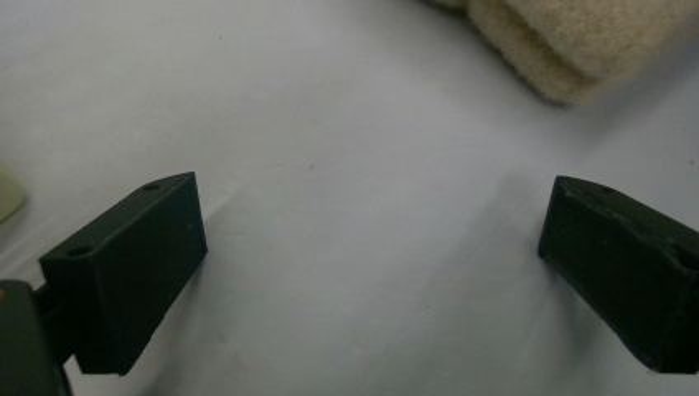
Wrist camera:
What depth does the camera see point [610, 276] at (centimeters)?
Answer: ~6.6 cm
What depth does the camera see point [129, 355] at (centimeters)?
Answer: ~6.1 cm
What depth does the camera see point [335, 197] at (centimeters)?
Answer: ~10.2 cm
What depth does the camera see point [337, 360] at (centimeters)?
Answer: ~8.4 cm
